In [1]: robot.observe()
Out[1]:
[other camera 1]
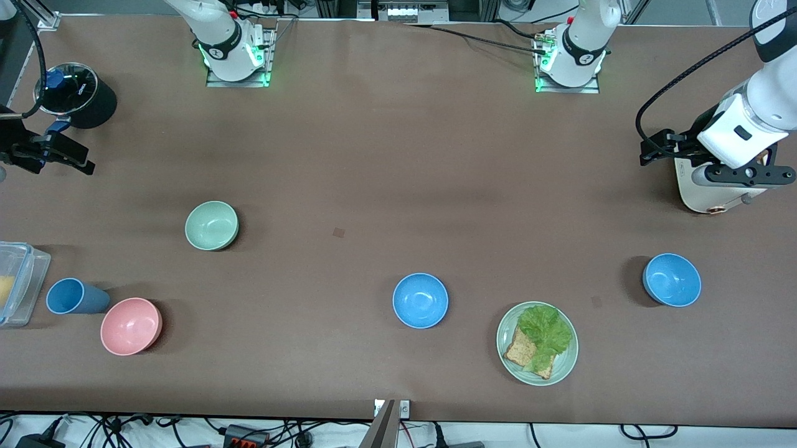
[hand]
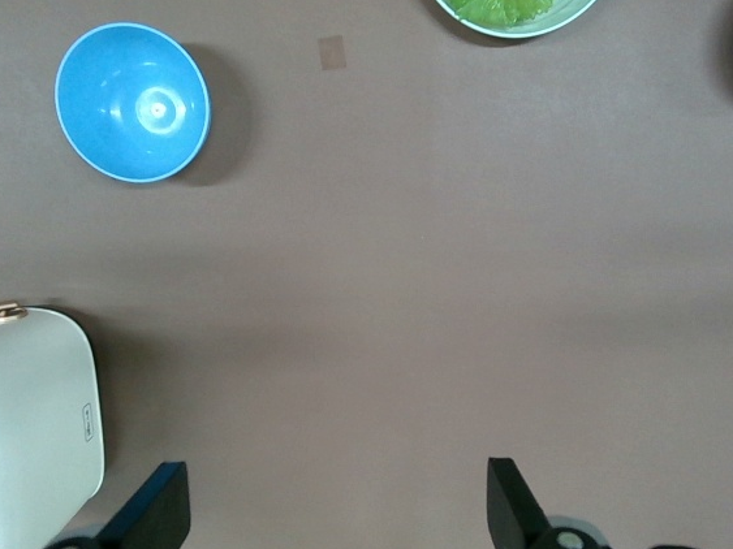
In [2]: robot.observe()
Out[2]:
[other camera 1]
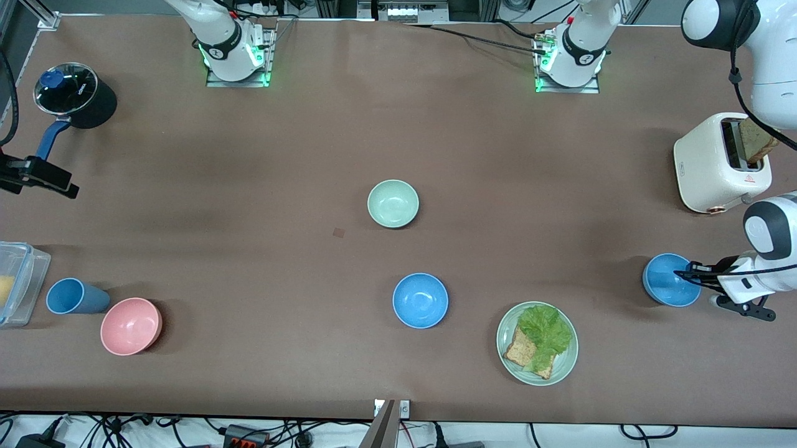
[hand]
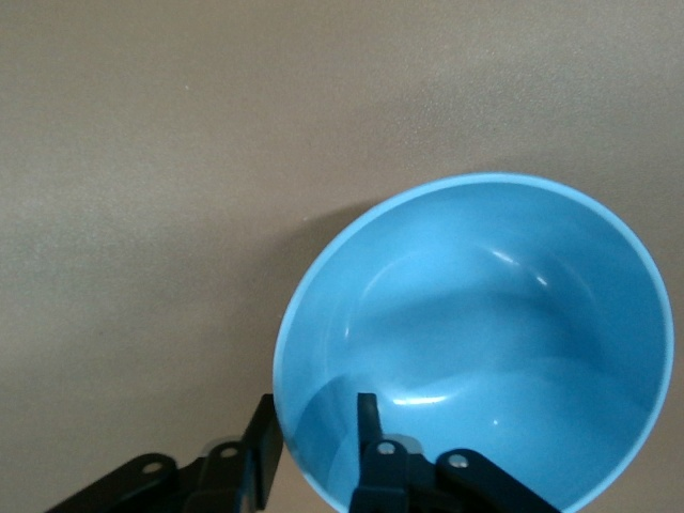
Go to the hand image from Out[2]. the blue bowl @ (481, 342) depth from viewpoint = 0.182m.
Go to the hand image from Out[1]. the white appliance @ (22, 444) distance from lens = 0.437m.
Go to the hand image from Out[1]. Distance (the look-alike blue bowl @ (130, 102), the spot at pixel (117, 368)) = 0.284m.
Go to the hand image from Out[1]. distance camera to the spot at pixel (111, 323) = 0.547m.
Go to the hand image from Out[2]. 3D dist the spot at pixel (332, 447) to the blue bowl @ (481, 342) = 0.078m.
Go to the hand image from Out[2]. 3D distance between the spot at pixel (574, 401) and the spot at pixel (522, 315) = 0.039m.
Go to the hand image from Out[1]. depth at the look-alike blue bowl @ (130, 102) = 0.488m.
